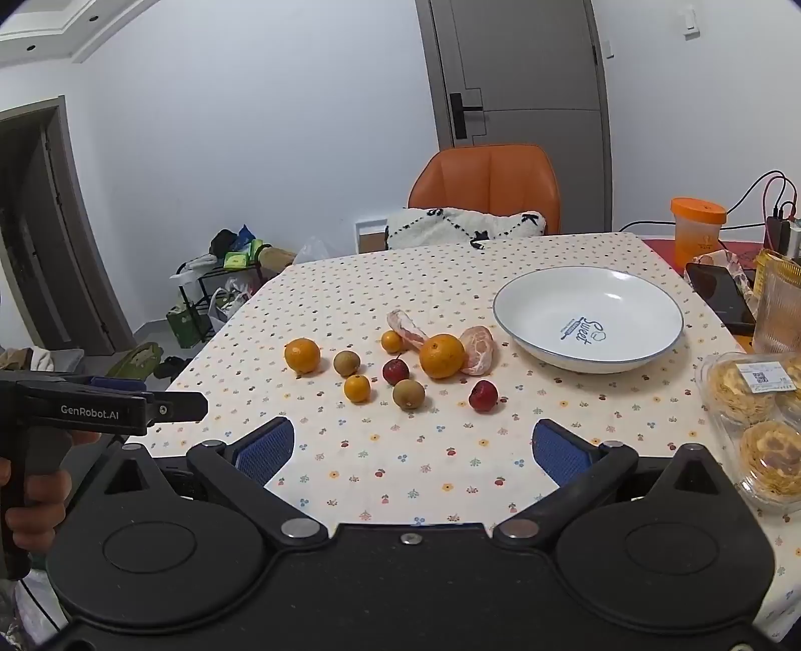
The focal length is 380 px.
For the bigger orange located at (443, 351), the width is 4 centimeters.
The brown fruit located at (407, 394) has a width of 3 centimeters.
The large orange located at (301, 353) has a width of 4 centimeters.
